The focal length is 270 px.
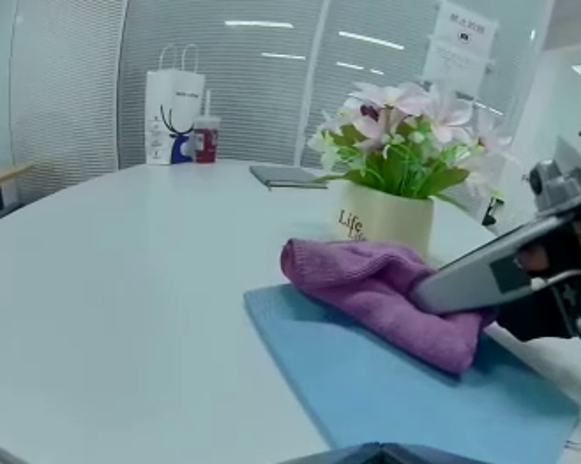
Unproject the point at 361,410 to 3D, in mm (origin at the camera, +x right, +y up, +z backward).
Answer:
(30, -86, -107)

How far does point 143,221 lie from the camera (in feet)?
1.235

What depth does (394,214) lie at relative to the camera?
0.270 metres

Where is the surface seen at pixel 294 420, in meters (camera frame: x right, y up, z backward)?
(-0.004, -0.089, -0.110)

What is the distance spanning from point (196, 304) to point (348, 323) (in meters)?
0.115

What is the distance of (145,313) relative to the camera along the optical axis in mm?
191

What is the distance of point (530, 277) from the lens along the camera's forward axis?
0.331 feet

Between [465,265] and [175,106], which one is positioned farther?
[175,106]

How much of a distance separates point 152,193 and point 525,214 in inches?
102.59

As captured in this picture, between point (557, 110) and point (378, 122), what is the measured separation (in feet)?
7.100

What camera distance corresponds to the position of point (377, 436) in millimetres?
92

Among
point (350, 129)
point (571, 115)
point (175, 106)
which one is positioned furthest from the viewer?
point (571, 115)

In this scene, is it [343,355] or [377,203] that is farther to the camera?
[377,203]

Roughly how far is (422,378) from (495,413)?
0.048 meters

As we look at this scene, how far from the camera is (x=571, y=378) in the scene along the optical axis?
0.365 feet

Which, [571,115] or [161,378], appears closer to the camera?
[161,378]

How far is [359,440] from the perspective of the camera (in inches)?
3.62

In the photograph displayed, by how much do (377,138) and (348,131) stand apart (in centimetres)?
3.3

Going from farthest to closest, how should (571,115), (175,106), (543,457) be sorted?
(571,115) → (175,106) → (543,457)

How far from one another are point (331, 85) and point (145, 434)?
1517 millimetres

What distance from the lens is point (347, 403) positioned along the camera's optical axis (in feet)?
0.367

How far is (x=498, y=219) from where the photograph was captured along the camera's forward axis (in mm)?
2129

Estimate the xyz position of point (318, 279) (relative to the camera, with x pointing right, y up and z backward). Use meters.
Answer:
(0.018, -0.031, -0.174)
